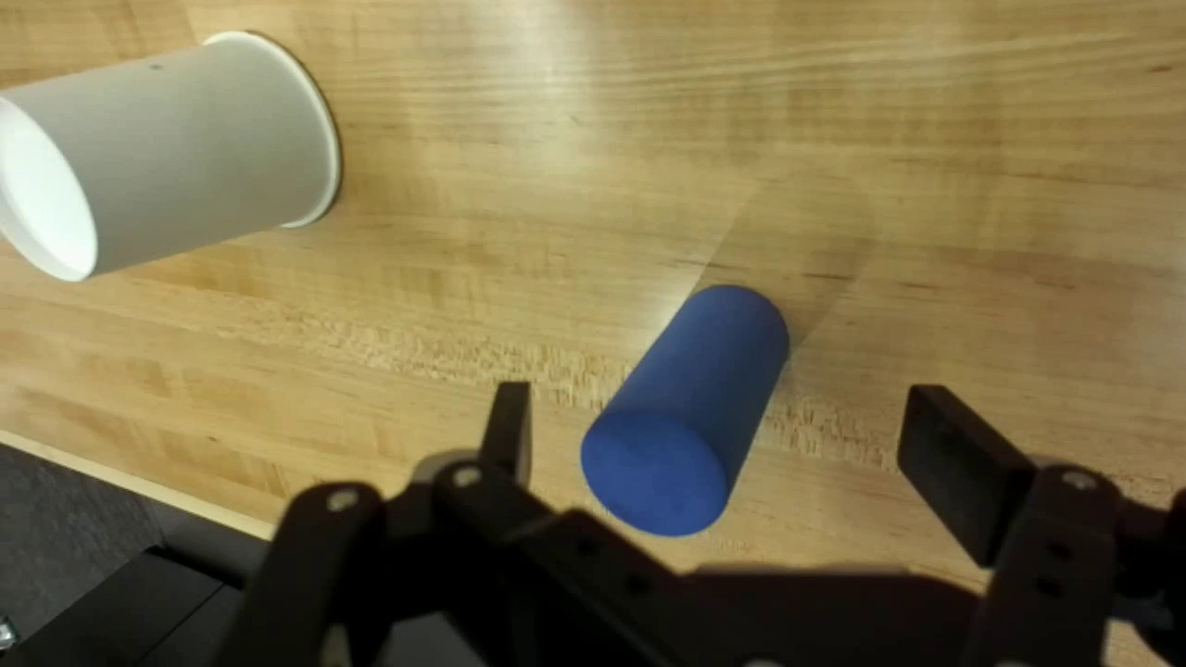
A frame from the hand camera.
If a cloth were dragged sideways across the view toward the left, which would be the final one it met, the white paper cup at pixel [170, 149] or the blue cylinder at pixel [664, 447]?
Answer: The white paper cup
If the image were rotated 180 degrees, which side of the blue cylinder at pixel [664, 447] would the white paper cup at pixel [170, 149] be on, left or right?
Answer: Right
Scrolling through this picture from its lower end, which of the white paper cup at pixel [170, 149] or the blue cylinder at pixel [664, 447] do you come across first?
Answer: The blue cylinder
